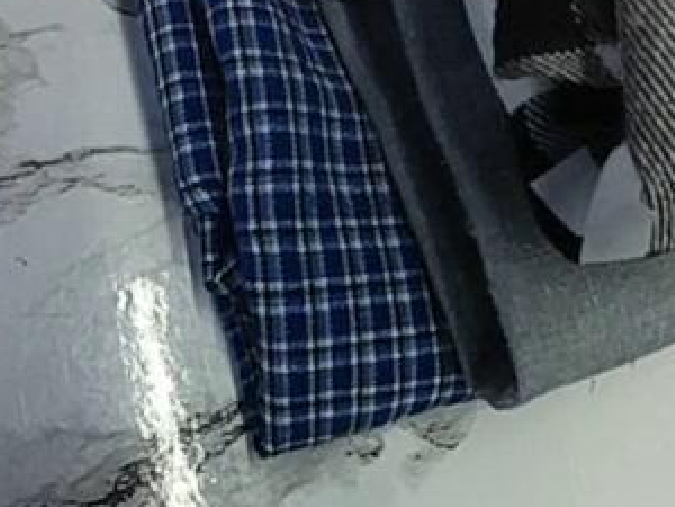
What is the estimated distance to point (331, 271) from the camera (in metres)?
0.12

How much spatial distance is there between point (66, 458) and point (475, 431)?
7.6cm

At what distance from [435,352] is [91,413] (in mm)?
59

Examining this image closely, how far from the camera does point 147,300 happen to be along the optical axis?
0.13m

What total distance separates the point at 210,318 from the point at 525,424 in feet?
0.21

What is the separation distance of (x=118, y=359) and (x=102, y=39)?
62 millimetres

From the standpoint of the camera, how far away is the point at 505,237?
4.22 inches

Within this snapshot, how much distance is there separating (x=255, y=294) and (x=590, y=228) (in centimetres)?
5.0

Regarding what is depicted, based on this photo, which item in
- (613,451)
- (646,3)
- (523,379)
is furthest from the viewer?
(613,451)

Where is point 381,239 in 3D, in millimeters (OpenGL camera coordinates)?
(7, 2, -123)

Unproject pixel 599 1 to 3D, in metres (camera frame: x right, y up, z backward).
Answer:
(0.030, 0.030, -0.082)

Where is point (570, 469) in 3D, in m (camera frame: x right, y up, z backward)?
(0.047, -0.044, -0.145)

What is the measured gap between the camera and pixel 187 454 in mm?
125

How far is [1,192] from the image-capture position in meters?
0.13

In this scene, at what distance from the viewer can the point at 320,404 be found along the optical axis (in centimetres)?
11.9

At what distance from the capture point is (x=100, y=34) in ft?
0.46

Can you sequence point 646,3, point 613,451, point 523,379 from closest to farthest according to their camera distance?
point 646,3 → point 523,379 → point 613,451

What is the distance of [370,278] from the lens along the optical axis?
120 millimetres

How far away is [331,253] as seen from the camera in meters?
0.12

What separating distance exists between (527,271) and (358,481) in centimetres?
5.2

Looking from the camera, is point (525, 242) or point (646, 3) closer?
point (646, 3)

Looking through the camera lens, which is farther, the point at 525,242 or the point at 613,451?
the point at 613,451

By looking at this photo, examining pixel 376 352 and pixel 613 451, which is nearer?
pixel 376 352
